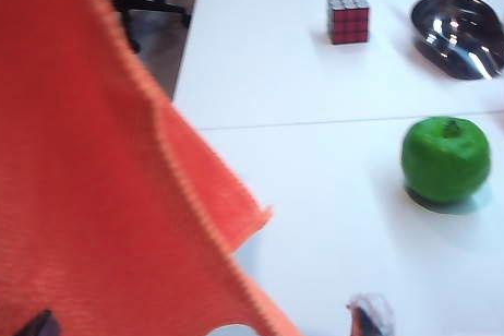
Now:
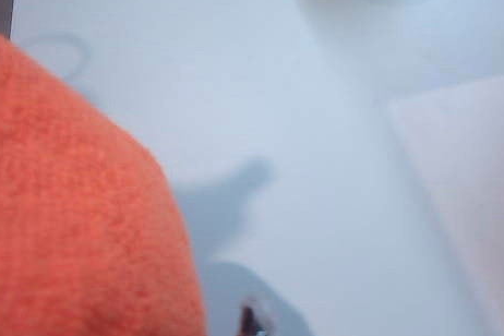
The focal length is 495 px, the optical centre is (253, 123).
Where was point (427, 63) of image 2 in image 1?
[489, 309]
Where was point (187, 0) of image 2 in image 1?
[295, 196]
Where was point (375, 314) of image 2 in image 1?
out of view
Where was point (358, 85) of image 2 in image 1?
[428, 312]
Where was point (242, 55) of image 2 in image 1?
[334, 257]
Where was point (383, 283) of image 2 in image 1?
out of view
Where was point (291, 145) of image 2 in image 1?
out of view
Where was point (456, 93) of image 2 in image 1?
out of view
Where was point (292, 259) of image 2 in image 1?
out of view
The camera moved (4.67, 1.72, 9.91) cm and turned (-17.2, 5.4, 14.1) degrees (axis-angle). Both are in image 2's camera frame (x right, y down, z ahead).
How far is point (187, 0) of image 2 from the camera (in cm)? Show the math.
Same point in image 1: (295, 196)
Lens distortion: small
With the camera's turn undone = (295, 196) rotated by (17.2, -5.4, -14.1) degrees = (247, 41)
Disparity in x = 247 - 187 = 60 px
Pixels from centre = 247 - 253 = -6 px
Depth = (focal length * move right - pixels from centre * move ahead) / disparity = (495 * 4.67 - (-6) * 9.91) / 60 = (2311.65 - (-59.46)) / 60 = 2371.11 / 60 = 39.5 cm
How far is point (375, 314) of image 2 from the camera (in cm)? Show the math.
Same point in image 1: out of view, so can't triangulate
Depth: about 23.3 cm
